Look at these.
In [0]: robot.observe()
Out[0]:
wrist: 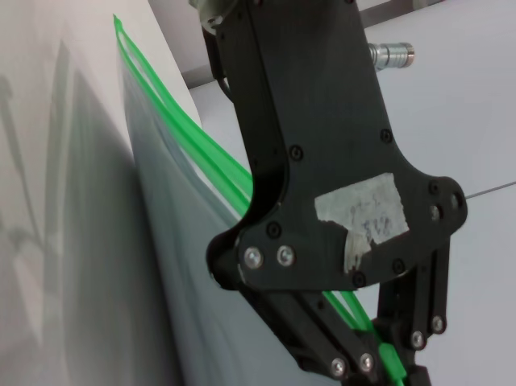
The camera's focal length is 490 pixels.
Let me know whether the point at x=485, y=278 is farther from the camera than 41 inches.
No.

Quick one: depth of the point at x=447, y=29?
Approx. 30.5 inches.

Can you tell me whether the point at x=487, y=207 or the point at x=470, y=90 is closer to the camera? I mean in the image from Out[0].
The point at x=487, y=207.

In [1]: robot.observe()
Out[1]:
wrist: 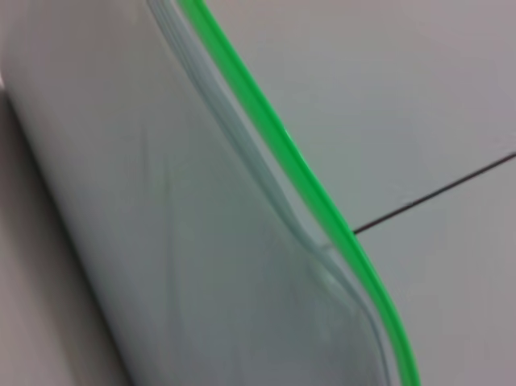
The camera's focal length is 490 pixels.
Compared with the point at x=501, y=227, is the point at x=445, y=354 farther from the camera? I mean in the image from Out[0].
No.

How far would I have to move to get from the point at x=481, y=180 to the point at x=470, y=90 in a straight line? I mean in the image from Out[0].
Approx. 6.3 inches.

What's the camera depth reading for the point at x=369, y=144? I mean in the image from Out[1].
Approx. 15.7 inches.

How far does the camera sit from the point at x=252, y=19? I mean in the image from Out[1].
Approx. 16.7 inches.

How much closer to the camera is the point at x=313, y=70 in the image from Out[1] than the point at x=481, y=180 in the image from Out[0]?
6.7 inches.

